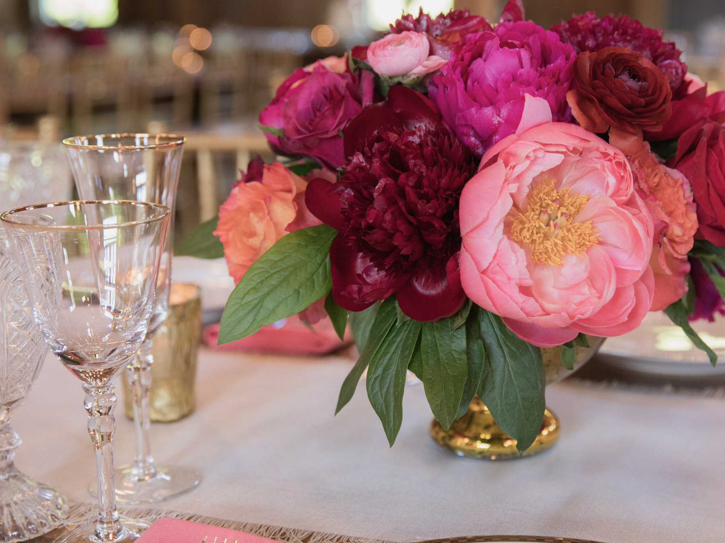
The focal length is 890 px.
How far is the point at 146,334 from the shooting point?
62 centimetres

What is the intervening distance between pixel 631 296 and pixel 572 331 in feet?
0.14

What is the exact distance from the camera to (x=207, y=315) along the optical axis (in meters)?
1.01

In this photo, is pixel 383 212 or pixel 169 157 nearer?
pixel 383 212

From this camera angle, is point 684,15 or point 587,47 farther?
point 684,15

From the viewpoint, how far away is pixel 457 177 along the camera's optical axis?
0.53m

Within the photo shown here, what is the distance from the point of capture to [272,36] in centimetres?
662

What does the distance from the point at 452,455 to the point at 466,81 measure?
0.30 meters

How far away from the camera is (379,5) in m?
8.25

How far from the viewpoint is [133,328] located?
0.56m

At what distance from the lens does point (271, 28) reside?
8.38m

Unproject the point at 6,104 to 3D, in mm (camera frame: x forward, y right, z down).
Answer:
(3515, -1364, -644)

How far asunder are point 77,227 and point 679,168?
1.26 feet

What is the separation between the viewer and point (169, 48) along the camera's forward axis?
208 inches

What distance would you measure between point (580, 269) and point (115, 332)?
283 mm

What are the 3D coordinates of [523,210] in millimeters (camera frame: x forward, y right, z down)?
(537, 98, -37)

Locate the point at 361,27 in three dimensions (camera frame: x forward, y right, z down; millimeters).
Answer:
(6715, -6, -1835)

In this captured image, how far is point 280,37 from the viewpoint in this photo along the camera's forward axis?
633 centimetres

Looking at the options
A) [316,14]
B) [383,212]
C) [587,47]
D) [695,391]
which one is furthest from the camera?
[316,14]

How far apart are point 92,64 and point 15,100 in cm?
72

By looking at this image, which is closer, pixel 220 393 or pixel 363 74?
pixel 363 74

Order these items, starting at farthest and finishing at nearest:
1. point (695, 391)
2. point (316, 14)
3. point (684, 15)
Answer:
point (316, 14) → point (684, 15) → point (695, 391)

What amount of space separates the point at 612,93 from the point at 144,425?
16.4 inches
